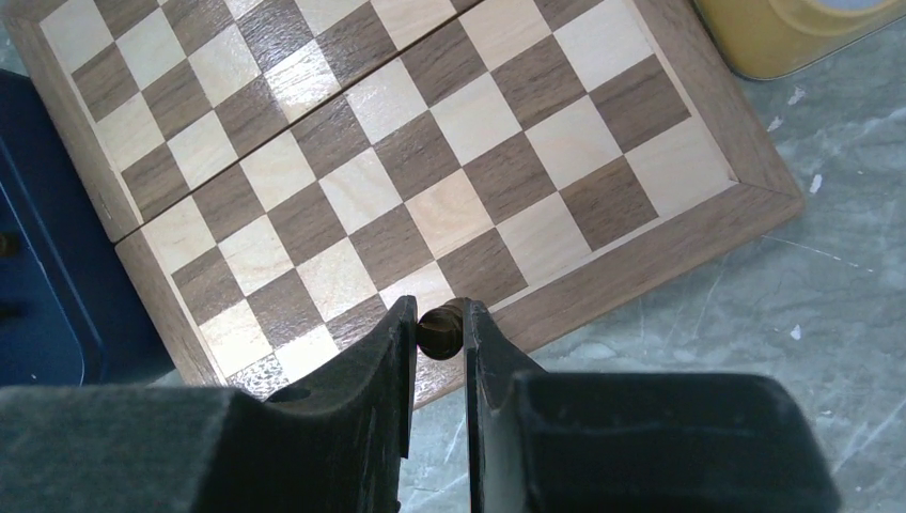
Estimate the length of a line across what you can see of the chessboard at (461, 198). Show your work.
Physical size: about 28.5 cm
Edges: (170, 348), (722, 65)
Apparent size = sqrt((722 - 170)^2 + (348 - 65)^2) = 620 px
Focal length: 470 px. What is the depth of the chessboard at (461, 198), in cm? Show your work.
Distance from the camera = focal length * physical size / apparent size = 470 * 28.5 / 620 = 21.6 cm
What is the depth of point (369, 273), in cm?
21.4
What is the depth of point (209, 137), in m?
0.225
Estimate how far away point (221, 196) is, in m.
0.225
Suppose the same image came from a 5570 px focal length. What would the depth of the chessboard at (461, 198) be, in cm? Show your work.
Distance from the camera = focal length * physical size / apparent size = 5570 * 28.5 / 620 = 256.0 cm
